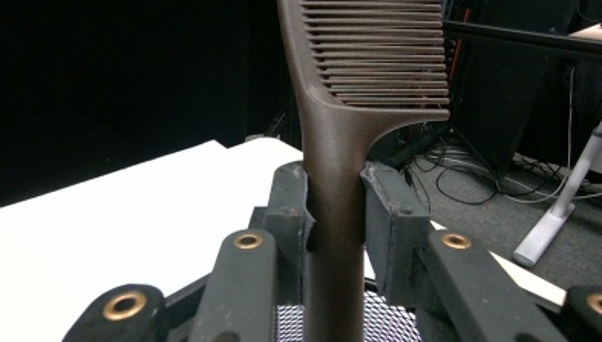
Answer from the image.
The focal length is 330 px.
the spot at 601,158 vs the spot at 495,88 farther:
spot at 495,88
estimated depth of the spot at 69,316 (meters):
0.233
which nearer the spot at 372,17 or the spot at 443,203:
spot at 372,17
